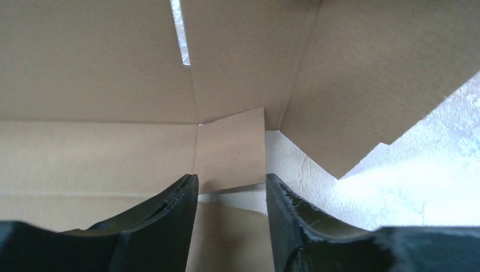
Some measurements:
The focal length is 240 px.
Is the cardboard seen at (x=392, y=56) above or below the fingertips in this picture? Above.
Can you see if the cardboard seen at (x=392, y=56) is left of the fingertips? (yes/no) No.
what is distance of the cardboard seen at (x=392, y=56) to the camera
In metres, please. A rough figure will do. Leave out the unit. 0.09
